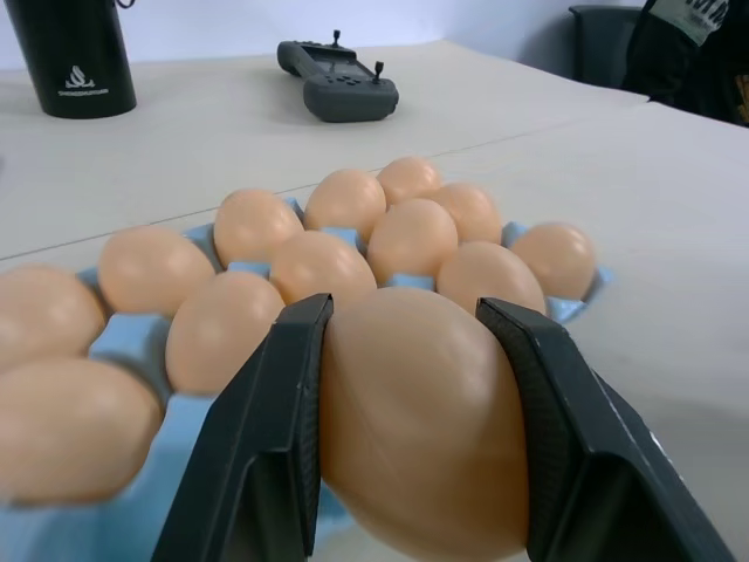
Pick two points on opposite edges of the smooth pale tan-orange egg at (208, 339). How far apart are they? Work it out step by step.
Physical size ≈ 4.6 cm
Edges: (172, 384), (260, 276)
Size in pixels = √((260 - 172)² + (384 - 276)²) = 139 px
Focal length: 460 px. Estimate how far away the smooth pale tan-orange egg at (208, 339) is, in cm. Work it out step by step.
Depth = focal length · physical size / size in pixels = 460 · 4.6 / 139 = 15.2 cm
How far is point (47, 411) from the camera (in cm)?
12.0
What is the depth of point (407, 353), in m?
0.077
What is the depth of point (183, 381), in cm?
14.4
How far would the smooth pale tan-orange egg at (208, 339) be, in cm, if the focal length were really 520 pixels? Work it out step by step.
Depth = focal length · physical size / size in pixels = 520 · 4.6 / 139 = 17.2 cm
